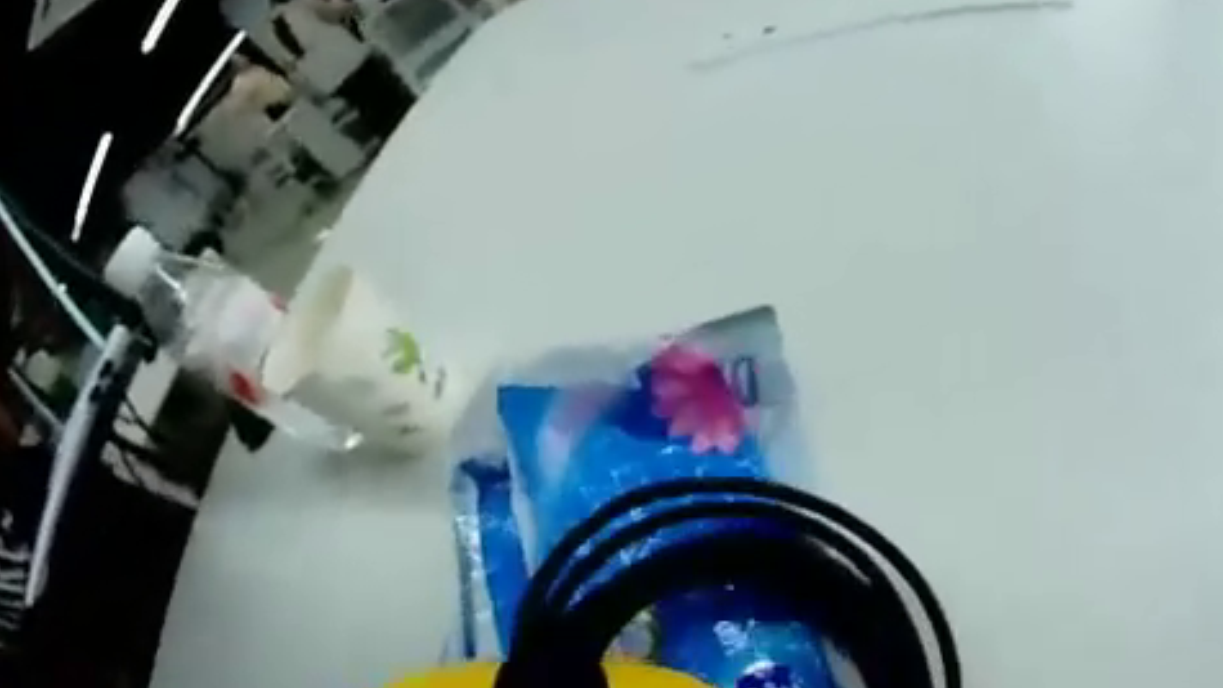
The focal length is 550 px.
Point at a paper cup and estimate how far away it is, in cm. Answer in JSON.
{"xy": [343, 359], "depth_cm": 22.0}
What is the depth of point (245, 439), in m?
0.416
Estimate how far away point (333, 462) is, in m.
0.325
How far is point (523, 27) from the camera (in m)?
0.683
